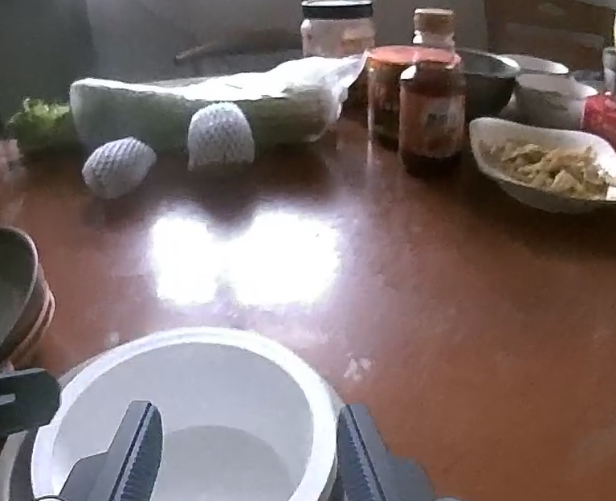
What is the depth value of pixel (521,79) (meters)? Just the number. 0.564
How far off is pixel (92,388) from whoever took this picture (meters)? Just the number. 0.175
Can you measure pixel (331,79) to pixel (443,108) (meters)? Just the number. 0.116
Find the distance between pixel (62,430) and the camera. Answer in meters. Just the number. 0.158
Distance from pixel (241,177) to pixel (62,430) (meters)? Just the number. 0.334
